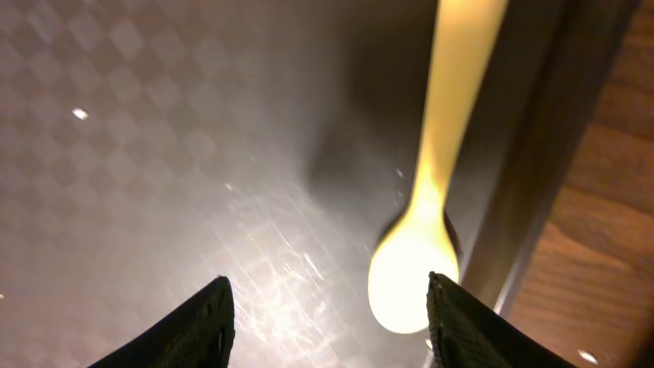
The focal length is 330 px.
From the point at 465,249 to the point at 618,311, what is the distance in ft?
0.229

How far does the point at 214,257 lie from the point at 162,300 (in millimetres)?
38

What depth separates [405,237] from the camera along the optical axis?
135 mm

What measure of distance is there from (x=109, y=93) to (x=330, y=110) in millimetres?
94

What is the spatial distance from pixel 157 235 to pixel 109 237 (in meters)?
0.025

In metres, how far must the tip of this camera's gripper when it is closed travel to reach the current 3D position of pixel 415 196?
0.060

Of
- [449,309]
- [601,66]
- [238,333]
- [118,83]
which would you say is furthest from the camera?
[238,333]

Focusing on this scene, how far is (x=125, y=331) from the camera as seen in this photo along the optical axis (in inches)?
6.65

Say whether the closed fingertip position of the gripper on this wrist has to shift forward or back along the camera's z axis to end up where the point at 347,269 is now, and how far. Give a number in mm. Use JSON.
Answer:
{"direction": "forward", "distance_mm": 51}

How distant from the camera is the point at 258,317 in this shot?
158mm

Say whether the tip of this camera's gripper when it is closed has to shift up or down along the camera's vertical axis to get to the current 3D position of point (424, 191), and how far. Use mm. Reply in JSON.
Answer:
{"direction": "up", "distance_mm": 31}

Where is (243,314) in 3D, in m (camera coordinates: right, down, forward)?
(-0.038, 0.063, 0.158)

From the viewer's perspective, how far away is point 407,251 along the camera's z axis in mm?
134

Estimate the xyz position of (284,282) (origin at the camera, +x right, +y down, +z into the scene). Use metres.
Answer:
(-0.018, 0.046, 0.151)

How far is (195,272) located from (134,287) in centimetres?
3.5

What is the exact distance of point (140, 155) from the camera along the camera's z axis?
0.475 ft

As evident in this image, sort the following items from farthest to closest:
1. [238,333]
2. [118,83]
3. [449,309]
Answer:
[238,333] → [118,83] → [449,309]

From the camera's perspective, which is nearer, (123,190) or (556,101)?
(556,101)

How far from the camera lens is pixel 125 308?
16.5 cm

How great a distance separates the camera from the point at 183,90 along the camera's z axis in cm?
13.6

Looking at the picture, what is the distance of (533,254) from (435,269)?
0.042 m

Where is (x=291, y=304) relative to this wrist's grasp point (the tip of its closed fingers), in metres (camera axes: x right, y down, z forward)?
(-0.015, 0.022, 0.059)

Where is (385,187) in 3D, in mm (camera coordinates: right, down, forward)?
(25, 2, 135)

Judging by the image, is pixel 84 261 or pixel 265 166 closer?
pixel 265 166

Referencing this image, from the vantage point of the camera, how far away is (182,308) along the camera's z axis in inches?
2.88

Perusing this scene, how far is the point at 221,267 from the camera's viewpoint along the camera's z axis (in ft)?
0.503
